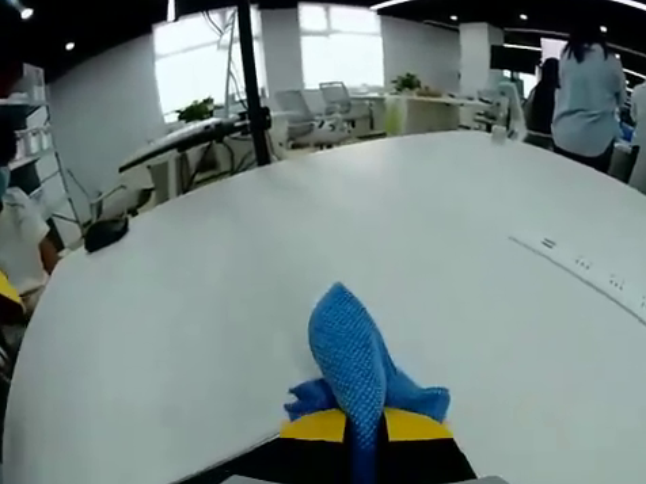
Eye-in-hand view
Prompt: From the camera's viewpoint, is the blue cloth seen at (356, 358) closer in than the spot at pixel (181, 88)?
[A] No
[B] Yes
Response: [B]

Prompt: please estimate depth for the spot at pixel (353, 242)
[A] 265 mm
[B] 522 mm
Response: [A]

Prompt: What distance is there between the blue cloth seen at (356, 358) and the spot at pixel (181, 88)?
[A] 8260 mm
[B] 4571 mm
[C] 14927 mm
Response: [B]

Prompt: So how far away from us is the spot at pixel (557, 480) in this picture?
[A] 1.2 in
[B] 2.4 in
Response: [B]

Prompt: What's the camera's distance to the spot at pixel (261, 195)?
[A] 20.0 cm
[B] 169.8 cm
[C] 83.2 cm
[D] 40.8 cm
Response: [D]

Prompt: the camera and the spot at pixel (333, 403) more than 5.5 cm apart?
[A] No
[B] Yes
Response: [B]

